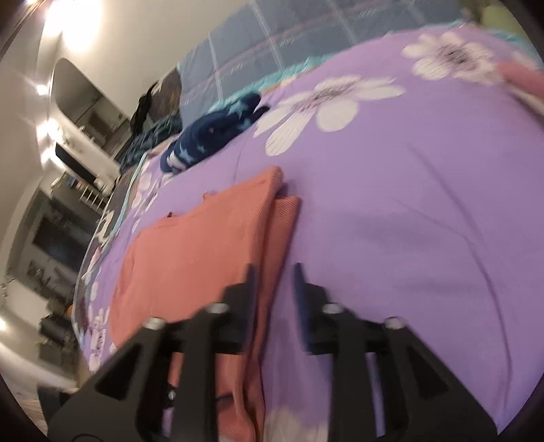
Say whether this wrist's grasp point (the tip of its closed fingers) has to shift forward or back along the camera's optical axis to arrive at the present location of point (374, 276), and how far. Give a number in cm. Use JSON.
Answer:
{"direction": "back", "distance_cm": 1.9}

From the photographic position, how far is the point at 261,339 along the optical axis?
0.440 ft

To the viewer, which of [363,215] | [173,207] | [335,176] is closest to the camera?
[363,215]

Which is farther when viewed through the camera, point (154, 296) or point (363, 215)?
point (154, 296)

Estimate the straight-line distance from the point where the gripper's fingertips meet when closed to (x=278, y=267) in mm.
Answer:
30

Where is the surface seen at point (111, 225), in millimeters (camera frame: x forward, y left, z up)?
(783, 772, -46)

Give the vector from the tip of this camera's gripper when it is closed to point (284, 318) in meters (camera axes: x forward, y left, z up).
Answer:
(0.005, -0.007, -0.036)

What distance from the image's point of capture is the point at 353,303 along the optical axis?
110 mm

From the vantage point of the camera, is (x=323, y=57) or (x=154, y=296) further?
(x=323, y=57)

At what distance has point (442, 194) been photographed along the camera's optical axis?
0.102 m

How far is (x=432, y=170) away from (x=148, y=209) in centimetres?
61.8

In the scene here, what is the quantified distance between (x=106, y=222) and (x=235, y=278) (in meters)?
1.044

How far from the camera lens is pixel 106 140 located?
2776mm

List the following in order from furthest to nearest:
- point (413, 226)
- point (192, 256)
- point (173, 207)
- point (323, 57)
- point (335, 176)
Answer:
point (323, 57), point (173, 207), point (192, 256), point (335, 176), point (413, 226)

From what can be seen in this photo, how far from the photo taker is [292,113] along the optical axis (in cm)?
28.3

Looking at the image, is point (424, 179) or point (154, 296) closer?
point (424, 179)

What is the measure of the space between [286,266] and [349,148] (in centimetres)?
11.8

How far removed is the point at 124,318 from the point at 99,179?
11.050 ft

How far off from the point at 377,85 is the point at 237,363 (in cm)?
36.9

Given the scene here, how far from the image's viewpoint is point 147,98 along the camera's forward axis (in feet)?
3.597

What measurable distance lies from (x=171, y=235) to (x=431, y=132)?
0.366 meters

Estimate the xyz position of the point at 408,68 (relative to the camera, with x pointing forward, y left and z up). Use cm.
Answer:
(25.7, -25.8, 27.9)

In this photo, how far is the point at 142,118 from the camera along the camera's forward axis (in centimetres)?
121.7

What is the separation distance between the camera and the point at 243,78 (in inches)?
29.61

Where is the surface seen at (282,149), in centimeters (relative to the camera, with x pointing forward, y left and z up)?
(24.3, -1.3, 8.0)

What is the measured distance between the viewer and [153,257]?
314 mm

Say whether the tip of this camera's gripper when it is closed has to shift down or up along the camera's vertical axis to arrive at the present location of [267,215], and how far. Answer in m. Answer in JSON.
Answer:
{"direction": "up", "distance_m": 0.037}
